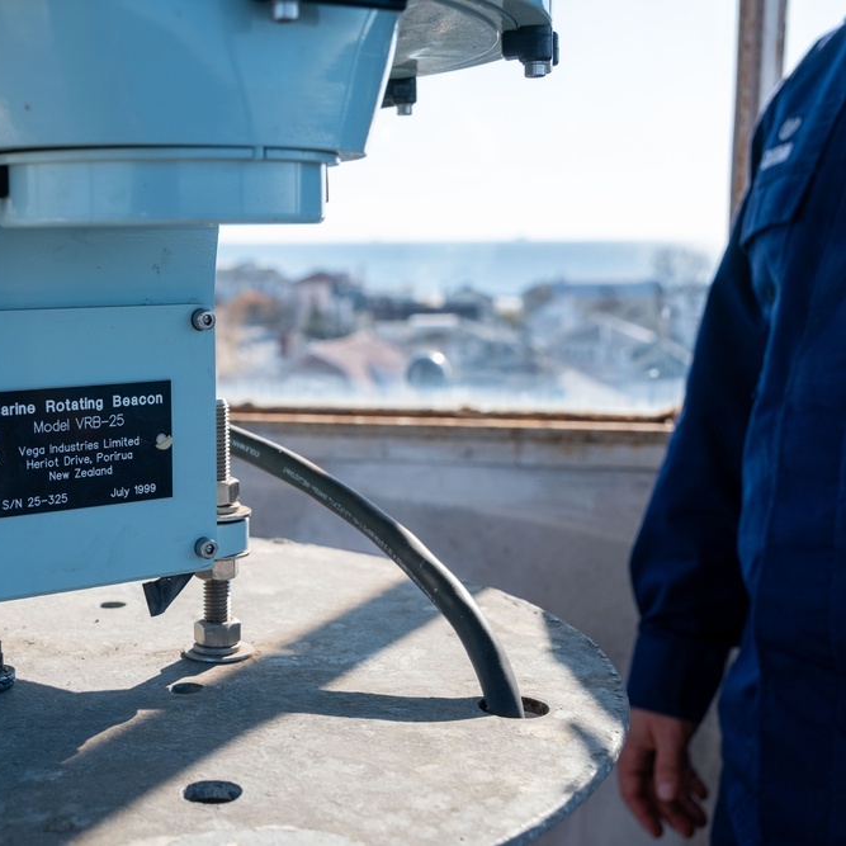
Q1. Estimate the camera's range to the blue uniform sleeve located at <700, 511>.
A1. Maybe 1.485 meters.

